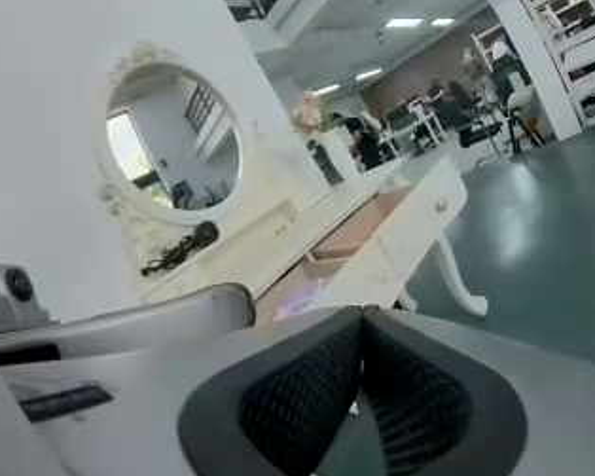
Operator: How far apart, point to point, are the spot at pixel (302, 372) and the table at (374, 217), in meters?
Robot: Approx. 0.85 m
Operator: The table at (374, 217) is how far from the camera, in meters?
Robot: Approx. 0.89 m
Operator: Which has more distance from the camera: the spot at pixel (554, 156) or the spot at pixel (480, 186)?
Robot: The spot at pixel (480, 186)
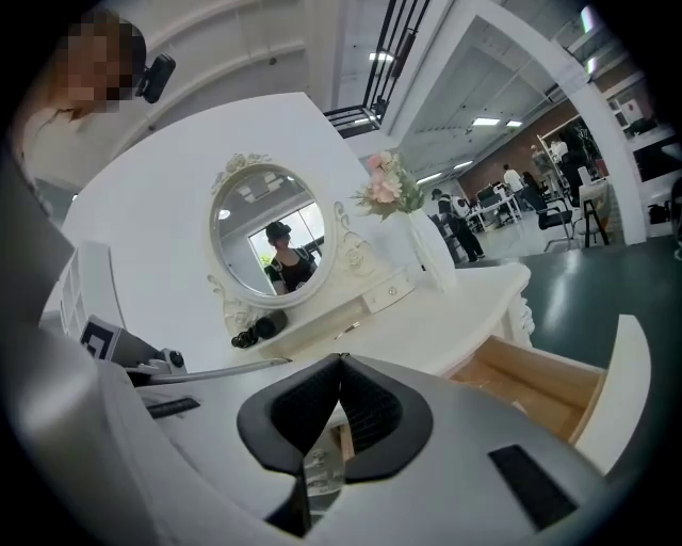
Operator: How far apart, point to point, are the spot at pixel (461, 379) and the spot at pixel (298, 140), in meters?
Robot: Approx. 1.00 m
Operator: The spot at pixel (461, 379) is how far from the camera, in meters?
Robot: Approx. 0.24 m
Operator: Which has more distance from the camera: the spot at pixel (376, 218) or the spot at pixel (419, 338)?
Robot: The spot at pixel (376, 218)
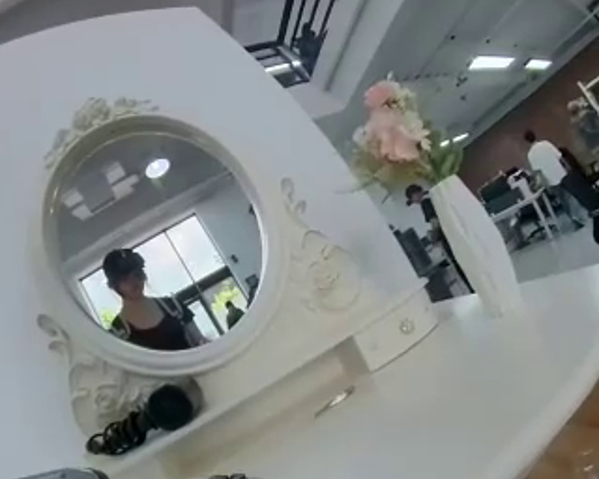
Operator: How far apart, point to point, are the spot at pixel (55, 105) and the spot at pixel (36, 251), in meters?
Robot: Approx. 0.42 m
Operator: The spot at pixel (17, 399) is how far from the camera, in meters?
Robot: Approx. 0.32 m
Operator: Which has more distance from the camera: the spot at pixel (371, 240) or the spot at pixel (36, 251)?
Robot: The spot at pixel (371, 240)
